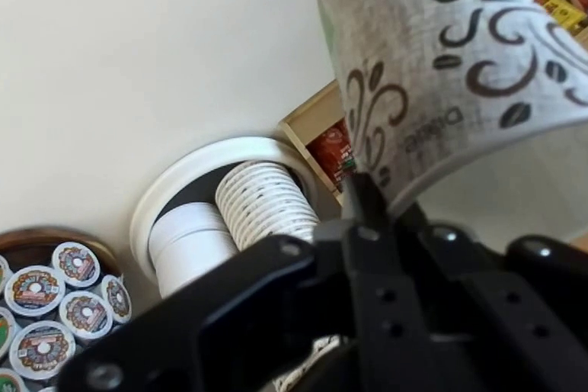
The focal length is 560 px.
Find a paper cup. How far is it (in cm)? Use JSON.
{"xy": [504, 137], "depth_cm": 12.5}
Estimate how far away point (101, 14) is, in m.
0.45
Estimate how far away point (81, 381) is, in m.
0.08
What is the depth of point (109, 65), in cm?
48.3
